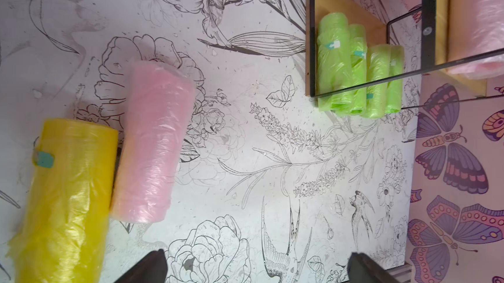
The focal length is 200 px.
In the camera picture, the jaws need to travel toward the lime green roll at x=379, y=52 by going up.
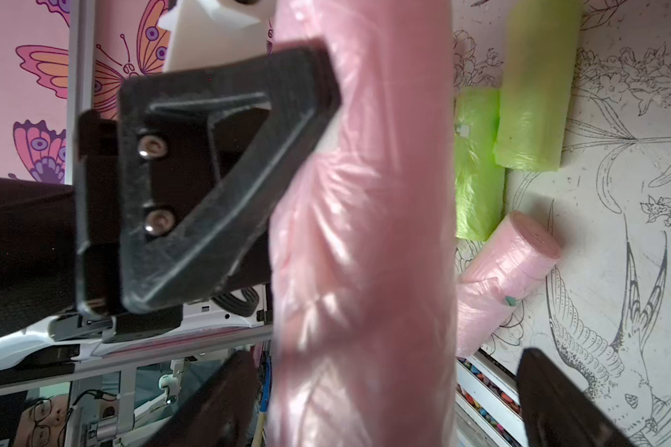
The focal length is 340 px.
In the camera picture, the jaws need to travel toward the lime green roll at x=545, y=17 by going up.
